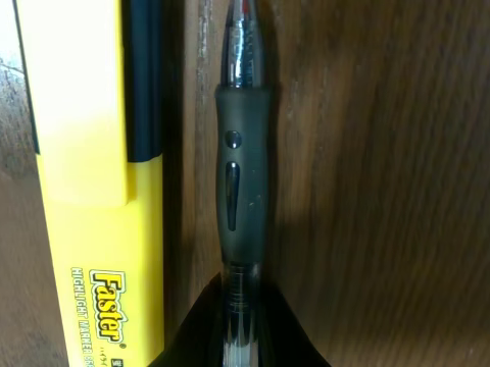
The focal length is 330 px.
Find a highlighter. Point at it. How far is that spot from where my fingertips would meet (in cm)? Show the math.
Where the fingertips would meet: pixel (235, 301), depth ≈ 9.5 cm
Highlighter: pixel (84, 204), depth ≈ 6.4 cm
Forward = object depth - fingertip depth = 6.4 - 9.5 = -3.1 cm
Right of the fingertips ≈ -2.9 cm
Down from the fingertips ≈ -3.0 cm
Straight-line distance = sqrt(forward^2 + right^2 + down^2) = sqrt((-3.1)^2 + (-2.9)^2 + (-3.0)^2) = 5.2 cm
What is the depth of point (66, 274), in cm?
7.2
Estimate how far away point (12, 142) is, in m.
0.074
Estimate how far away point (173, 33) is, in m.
0.065
